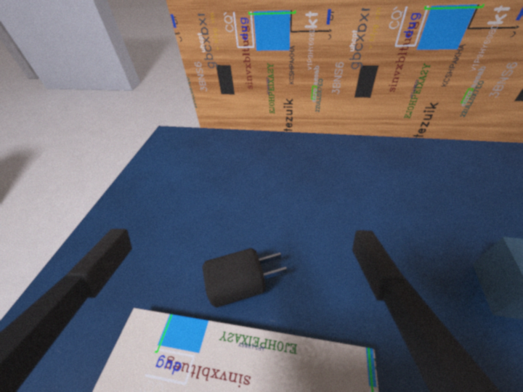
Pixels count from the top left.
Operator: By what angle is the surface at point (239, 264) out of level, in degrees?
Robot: 0°
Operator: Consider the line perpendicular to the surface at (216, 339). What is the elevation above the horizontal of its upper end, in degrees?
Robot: 90°
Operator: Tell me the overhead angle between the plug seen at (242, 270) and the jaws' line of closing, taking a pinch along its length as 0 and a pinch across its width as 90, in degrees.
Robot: 17°
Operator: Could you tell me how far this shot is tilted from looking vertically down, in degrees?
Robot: 43°
